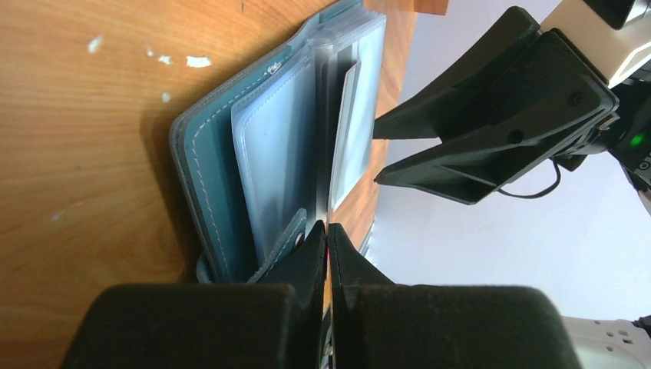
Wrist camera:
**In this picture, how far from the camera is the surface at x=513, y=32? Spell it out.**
eight inches

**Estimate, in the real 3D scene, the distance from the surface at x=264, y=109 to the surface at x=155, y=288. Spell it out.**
three inches

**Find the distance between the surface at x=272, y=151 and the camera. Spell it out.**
four inches

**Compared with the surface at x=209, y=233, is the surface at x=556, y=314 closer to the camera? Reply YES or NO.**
YES

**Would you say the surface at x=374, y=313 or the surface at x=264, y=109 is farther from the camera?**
the surface at x=264, y=109

